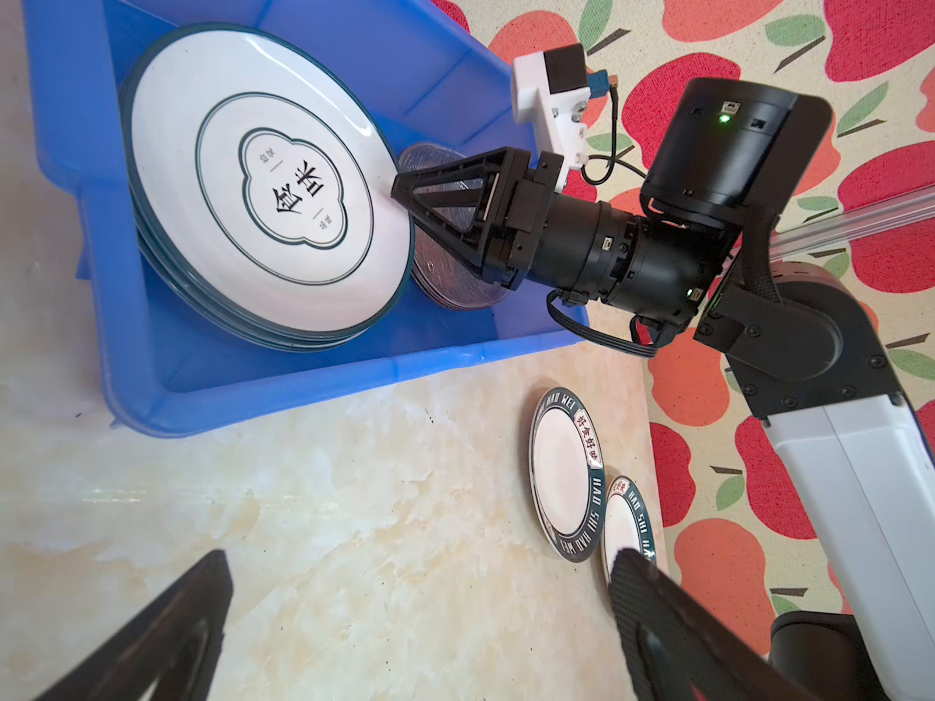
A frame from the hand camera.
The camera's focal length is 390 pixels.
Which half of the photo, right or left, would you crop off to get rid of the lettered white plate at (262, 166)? Left
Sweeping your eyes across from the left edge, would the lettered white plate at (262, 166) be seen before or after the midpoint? Before
